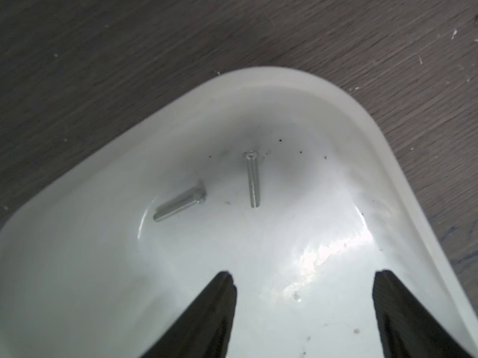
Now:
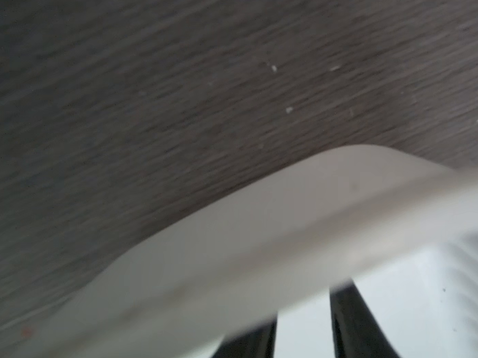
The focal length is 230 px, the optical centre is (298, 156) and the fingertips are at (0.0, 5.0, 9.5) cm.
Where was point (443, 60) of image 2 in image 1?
[321, 54]
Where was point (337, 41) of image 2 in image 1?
[252, 53]
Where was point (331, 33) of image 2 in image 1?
[248, 49]
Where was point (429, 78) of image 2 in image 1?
[315, 66]
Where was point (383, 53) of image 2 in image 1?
[282, 55]
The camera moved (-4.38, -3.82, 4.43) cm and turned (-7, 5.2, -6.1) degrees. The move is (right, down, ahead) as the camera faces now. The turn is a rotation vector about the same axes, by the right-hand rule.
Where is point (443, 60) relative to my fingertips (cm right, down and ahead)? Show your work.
In image 1: (321, 54)
Lens distortion: small
Corrected for the turn = (321, 54) rotated by (7, -5.2, 6.1) degrees = (314, 21)
Disparity in x = 314 − 443 = -129 px
Pixels from centre = 314 − 298 = 16 px
Depth = (focal length × move right − pixels from centre × move ahead) / disparity = (230 × (-4.38) − 16 × 4.43) / (-129) = (-1007.4 − 70.88) / (-129) = -1078.28 / (-129) = 8.4 cm
Right of the camera ≈ 5.3 cm
Down from the camera ≈ -3.3 cm
Offset = (right, down, depth) − fingertips = (5.3, -3.3, 8.4) − (0.0, 5.0, 9.5) = (5.3, -8.3, -1.1) cm
Between the fingers? no
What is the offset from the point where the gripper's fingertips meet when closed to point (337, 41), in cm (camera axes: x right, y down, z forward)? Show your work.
In image 1: (252, 53)
Lens distortion: small
Corrected for the turn = (252, 53) rotated by (7, -5.2, 6.1) degrees = (240, 8)
Disparity in x = 240 − 337 = -97 px
Pixels from centre = 240 − 298 = -58 px
Depth = (focal length × move right − pixels from centre × move ahead) / disparity = (230 × (-4.38) − (-58) × 4.43) / (-97) = (-1007.4 − (-256.94)) / (-97) = -750.46 / (-97) = 7.7 cm
Right of the camera ≈ 1.3 cm
Down from the camera ≈ -3.6 cm
Offset = (right, down, depth) − fingertips = (1.3, -3.6, 7.7) − (0.0, 5.0, 9.5) = (1.3, -8.6, -1.8) cm
Between the fingers? no
